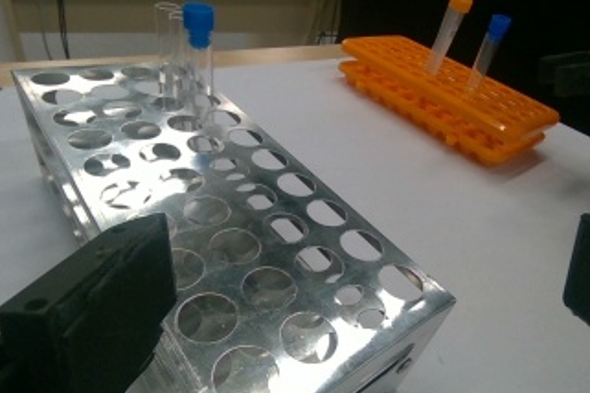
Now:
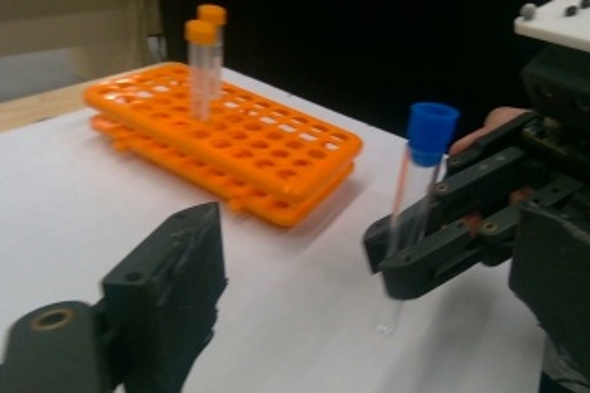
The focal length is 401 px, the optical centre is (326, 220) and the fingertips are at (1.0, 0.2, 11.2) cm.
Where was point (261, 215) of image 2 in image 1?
[472, 151]
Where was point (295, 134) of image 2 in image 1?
[502, 99]
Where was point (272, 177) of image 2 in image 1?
[491, 119]
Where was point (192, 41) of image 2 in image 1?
[453, 8]
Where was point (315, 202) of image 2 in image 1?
[514, 151]
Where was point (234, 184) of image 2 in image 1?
[455, 123]
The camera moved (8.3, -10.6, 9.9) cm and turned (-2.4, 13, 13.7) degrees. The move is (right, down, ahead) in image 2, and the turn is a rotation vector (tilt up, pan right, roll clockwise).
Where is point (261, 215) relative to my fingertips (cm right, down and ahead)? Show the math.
In image 1: (472, 151)
Lens distortion: small
Without the rotation = (472, 151) rotated by (2.4, -13, -13.7) degrees = (356, 117)
Parallax in y = 117 − 215 = -98 px
Pixels from centre = 117 − 220 = -103 px
Depth = (focal length × move down − pixels from centre × move ahead) / parallax = (401 × (-10.6) − (-103) × 9.9) / (-98) = (-4250.6 − (-1019.7)) / (-98) = -3230.9 / (-98) = 33.0 cm
Right of the camera = (x − centre x) × depth / focal length = (261 − 326) × 33.0 / 401 = -5.3 cm
Down from the camera = (y − centre y) × depth / focal length = (215 − 220) × 33.0 / 401 = -0.4 cm
Offset = (right, down, depth) − fingertips = (-5.3, -0.4, 33.0) − (1.0, 0.2, 11.2) = (-6.3, -0.6, 21.8) cm
Between the fingers? no
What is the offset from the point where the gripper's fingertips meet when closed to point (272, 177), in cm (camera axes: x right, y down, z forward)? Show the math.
In image 1: (491, 119)
Lens distortion: small
Without the rotation = (491, 119) rotated by (2.4, -13, -13.7) degrees = (366, 83)
Parallax in x = 366 − 272 = 94 px
Pixels from centre = 366 − 326 = 40 px
Depth = (focal length × move right − pixels from centre × move ahead) / parallax = (401 × 8.3 − 40 × 9.9) / 94 = (3328.3 − 396) / 94 = 2932.3 / 94 = 31.2 cm
Right of the camera = (x − centre x) × depth / focal length = (272 − 326) × 31.2 / 401 = -4.2 cm
Down from the camera = (y − centre y) × depth / focal length = (177 − 220) × 31.2 / 401 = -3.3 cm
Offset = (right, down, depth) − fingertips = (-4.2, -3.3, 31.2) − (1.0, 0.2, 11.2) = (-5.2, -3.5, 20.0) cm
Between the fingers? no
